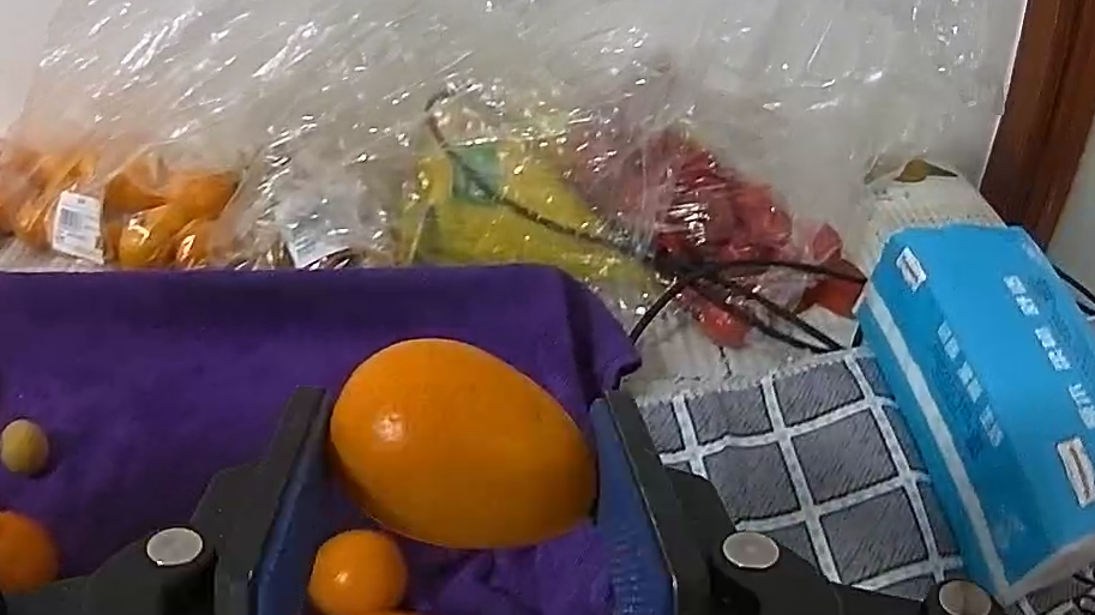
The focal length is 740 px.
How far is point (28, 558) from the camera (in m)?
0.222
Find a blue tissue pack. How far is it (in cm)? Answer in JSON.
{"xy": [1045, 463], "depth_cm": 18.4}
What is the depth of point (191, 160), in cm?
40.9
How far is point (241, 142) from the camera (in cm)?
40.7
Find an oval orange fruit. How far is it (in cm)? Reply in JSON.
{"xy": [451, 446], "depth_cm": 10.0}
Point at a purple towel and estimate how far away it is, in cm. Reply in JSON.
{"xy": [158, 381], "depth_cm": 32.7}
